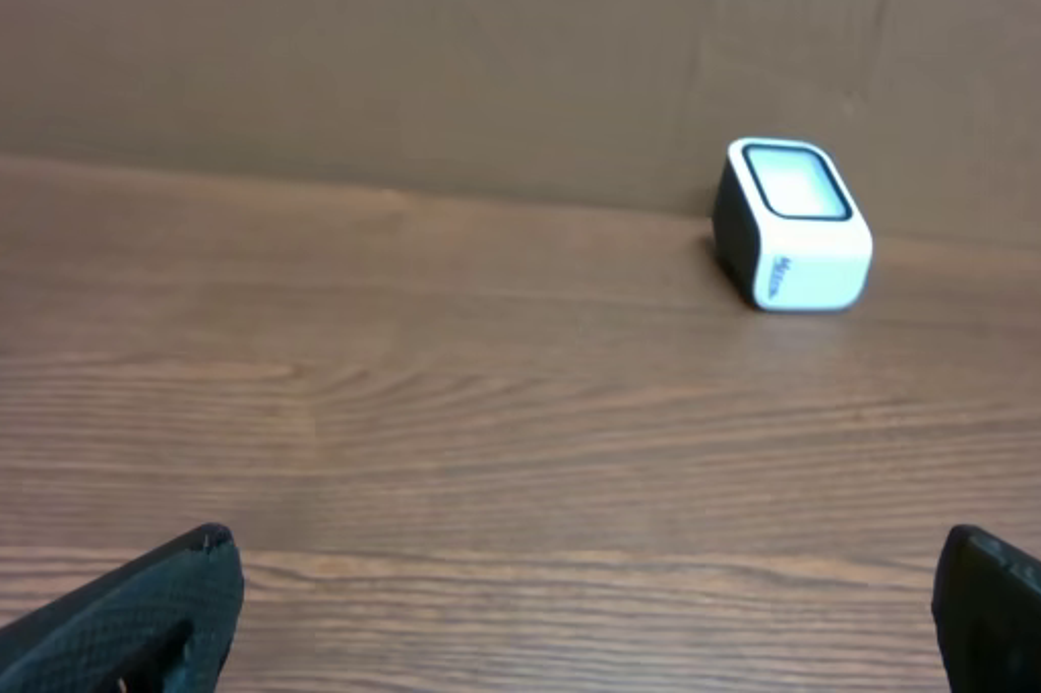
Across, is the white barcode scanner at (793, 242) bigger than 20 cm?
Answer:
no
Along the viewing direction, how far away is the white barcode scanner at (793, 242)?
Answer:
18.0 in
